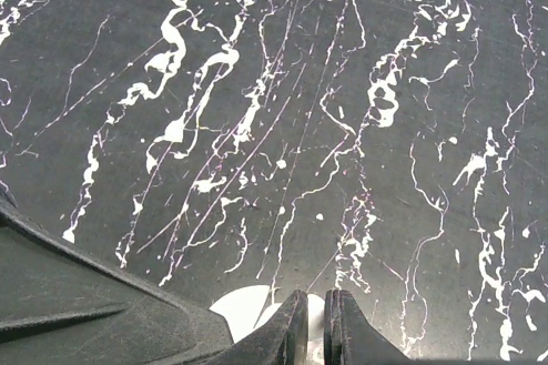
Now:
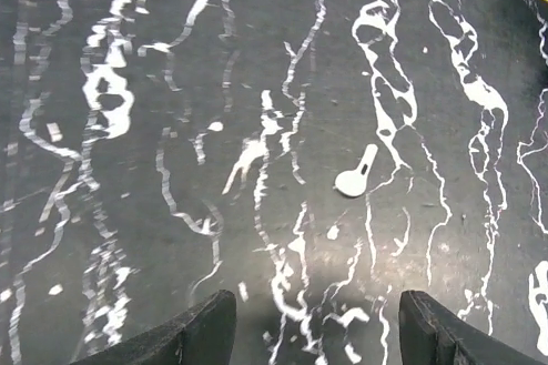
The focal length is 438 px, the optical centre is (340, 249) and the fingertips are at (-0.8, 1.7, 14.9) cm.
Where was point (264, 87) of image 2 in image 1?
[489, 124]
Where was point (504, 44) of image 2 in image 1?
out of view
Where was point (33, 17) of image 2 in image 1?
[340, 39]
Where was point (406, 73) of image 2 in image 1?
out of view
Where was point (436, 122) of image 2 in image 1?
out of view
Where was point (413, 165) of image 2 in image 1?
out of view
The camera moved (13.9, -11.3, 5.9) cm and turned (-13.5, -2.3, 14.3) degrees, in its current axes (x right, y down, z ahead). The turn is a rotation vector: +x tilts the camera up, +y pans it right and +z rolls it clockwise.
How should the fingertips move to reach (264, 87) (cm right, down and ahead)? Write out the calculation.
In image 1: (489, 124)
Lens distortion: small
Corrected for the turn = (489, 124) rotated by (13.5, 2.3, -14.3) degrees = (473, -42)
Parallax in x = 473 - 264 = 209 px
Pixels from centre = 473 - 340 = 133 px
Depth = (focal length · move right - pixels from centre · move ahead) / parallax = (438 · 13.9 - 133 · 5.9) / 209 = (6088.2 - 784.7) / 209 = 5303.5 / 209 = 25.4 cm
Right of the camera = (x - centre x) · depth / focal length = (264 - 340) · 25.4 / 438 = -4.4 cm
Down from the camera = (y - centre y) · depth / focal length = (87 - 249) · 25.4 / 438 = -9.4 cm
From the fingertips = (right, down, depth) - fingertips = (-4.4, -9.4, 25.4) - (-0.8, 1.7, 14.9) = (-3.6, -11.1, 10.5) cm
If I closed now, would that point be between the fingertips? no
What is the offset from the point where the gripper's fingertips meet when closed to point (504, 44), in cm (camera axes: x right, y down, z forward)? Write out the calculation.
In image 1: out of view, so can't triangulate
Estimated depth ≈ 26.1 cm
Right of the camera ≈ 9.9 cm
Down from the camera ≈ -12.3 cm
From the fingertips = (right, down, depth) - fingertips = (9.9, -12.3, 26.1) - (-0.8, 1.7, 14.9) = (10.7, -14.0, 11.2) cm
If I closed now, would that point be between the fingertips? no
